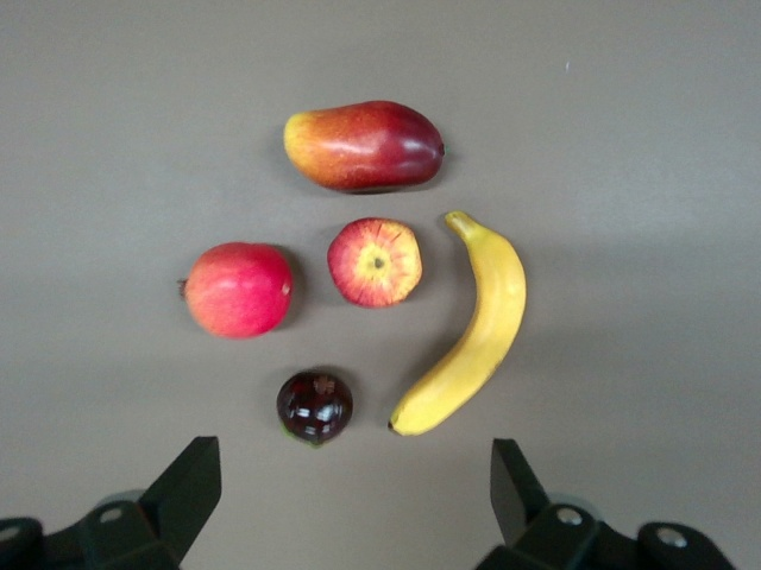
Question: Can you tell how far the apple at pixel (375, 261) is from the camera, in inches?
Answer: Roughly 13.1 inches

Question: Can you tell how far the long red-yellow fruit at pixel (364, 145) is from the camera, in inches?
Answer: Roughly 12.9 inches

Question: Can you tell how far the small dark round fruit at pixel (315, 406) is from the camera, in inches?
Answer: Roughly 14.1 inches

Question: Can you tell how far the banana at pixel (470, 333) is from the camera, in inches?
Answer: Roughly 14.6 inches

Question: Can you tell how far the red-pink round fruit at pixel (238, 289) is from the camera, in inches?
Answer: Roughly 13.0 inches

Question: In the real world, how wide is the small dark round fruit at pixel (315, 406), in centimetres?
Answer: Roughly 5.9 centimetres

